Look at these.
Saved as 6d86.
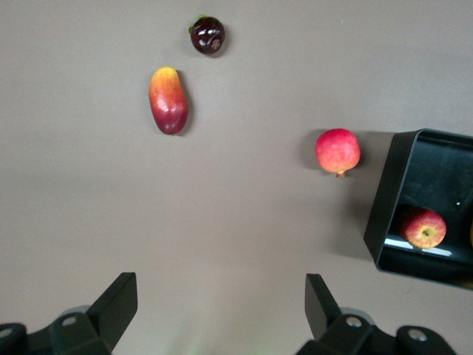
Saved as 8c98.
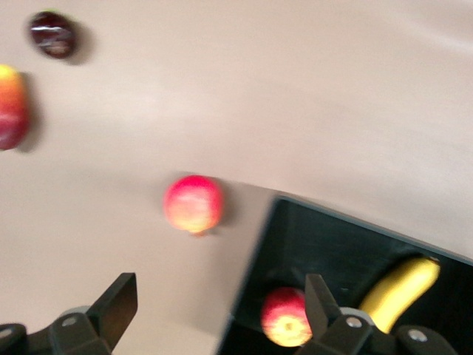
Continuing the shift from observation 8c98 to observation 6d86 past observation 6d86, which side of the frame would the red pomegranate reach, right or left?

right

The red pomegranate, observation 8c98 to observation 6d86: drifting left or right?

right

